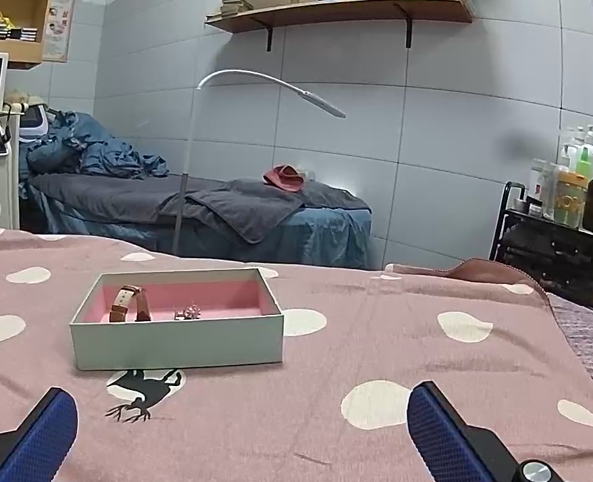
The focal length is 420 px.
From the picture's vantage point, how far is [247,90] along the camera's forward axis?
192.0 centimetres

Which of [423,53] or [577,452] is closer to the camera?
[577,452]

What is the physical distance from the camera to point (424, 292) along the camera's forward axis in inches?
22.09

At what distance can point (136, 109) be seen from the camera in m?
2.44

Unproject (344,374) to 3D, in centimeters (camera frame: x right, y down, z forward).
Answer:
(4.5, 11.9, 36.0)

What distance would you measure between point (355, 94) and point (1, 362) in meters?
1.57

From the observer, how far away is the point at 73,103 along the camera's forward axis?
2.64m

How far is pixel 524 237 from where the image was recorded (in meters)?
0.86

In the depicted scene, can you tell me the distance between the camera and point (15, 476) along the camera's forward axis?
2.41 inches

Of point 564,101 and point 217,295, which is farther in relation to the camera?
point 564,101

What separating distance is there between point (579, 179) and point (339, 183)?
103.4cm

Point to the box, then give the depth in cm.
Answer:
[177, 342], 35.5 cm

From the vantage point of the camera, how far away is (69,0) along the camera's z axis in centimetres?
236.5

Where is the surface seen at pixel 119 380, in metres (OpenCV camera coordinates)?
(-0.155, 0.124, 0.330)

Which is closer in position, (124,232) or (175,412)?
(175,412)

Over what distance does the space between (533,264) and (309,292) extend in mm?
613

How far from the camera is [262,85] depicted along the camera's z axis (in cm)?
186.6

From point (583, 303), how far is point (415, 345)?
0.66 meters
